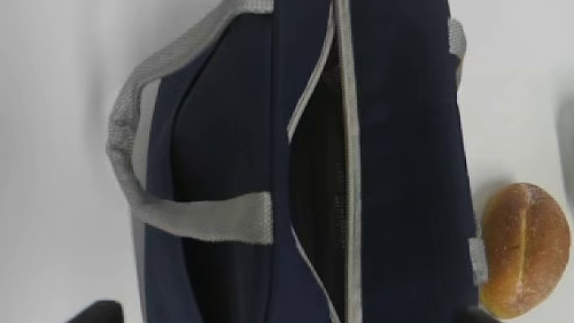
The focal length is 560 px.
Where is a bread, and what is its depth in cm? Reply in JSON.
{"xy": [524, 248], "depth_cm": 44.0}
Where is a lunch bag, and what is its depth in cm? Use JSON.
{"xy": [315, 182], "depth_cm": 27.3}
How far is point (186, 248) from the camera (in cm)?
32.0
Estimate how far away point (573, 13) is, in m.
0.590
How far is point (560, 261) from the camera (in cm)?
44.7
